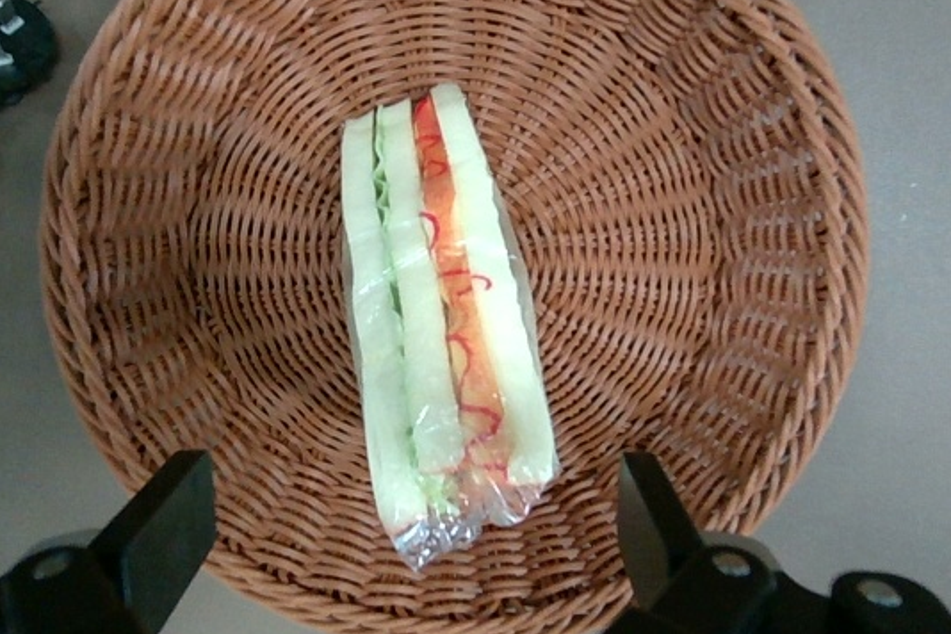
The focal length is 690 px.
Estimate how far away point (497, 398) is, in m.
0.187
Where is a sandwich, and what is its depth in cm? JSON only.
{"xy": [437, 325], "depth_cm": 20.0}
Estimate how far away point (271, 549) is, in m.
0.270
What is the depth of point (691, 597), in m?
0.097
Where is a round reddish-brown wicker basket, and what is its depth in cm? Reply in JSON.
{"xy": [700, 145], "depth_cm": 27.6}
